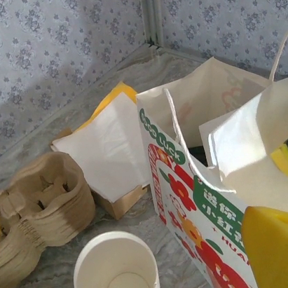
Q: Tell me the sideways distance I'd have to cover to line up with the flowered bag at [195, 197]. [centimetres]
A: 8 centimetres right
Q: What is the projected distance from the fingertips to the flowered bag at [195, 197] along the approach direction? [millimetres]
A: 143 millimetres
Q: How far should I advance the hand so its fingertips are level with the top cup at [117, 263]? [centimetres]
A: 17 centimetres
